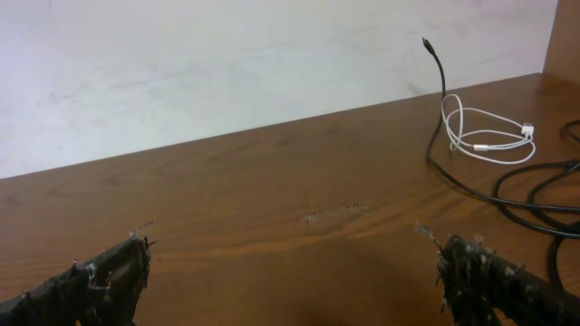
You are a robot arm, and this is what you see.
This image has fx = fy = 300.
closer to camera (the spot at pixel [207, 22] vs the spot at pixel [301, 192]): spot at pixel [301, 192]
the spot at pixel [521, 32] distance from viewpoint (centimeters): 57.3
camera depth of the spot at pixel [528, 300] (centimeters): 6.1
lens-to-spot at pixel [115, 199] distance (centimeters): 48.0
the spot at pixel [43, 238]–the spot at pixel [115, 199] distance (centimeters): 10.4
